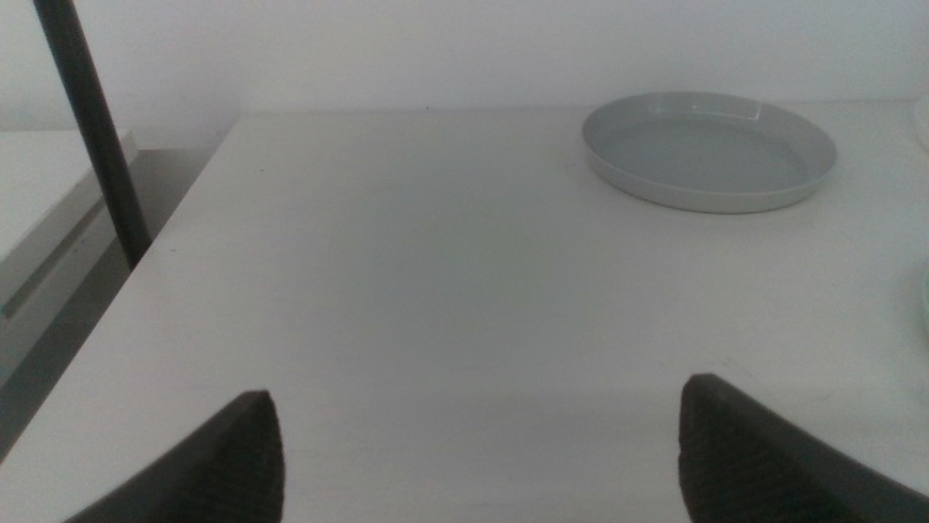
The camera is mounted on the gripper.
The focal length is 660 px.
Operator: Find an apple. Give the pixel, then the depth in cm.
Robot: Not in frame.
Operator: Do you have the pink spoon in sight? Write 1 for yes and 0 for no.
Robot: 0
Operator: Question for the scene: gripper goes 20 centimetres ahead in its facing direction — is the dark upright pole @ 89,131 still beyond it? Write 1 for yes and 0 for no.
Robot: 1
